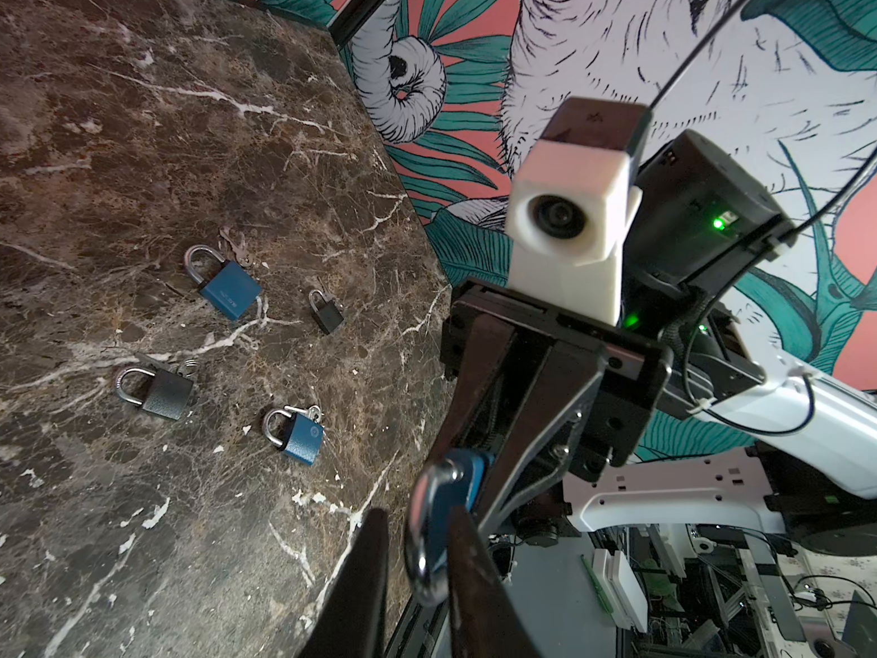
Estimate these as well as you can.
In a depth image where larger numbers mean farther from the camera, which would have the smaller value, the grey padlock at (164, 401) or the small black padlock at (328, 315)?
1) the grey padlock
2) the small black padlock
1
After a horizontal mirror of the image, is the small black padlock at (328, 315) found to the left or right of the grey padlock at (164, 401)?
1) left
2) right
1
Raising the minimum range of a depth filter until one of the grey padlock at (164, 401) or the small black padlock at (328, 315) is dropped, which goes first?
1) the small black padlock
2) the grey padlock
2
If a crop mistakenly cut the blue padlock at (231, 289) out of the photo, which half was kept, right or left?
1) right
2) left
1
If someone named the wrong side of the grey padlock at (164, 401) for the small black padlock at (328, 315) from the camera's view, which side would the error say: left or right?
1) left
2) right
1
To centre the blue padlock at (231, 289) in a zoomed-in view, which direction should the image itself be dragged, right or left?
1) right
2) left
1
